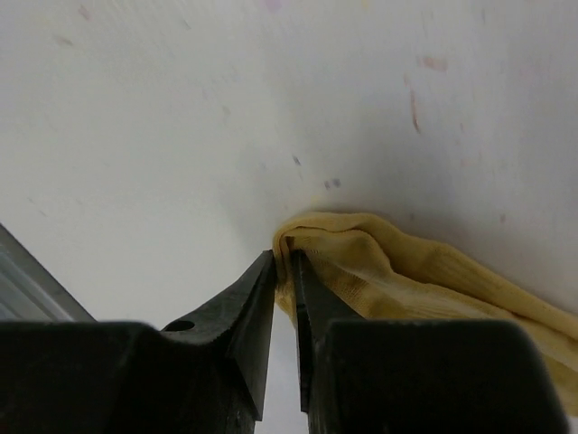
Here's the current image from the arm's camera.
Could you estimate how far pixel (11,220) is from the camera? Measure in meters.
0.187
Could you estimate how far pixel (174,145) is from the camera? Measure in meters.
0.140
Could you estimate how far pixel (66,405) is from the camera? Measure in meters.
0.030
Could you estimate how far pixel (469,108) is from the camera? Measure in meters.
0.110
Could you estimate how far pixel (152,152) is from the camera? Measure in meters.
0.144
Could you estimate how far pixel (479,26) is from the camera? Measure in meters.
0.098
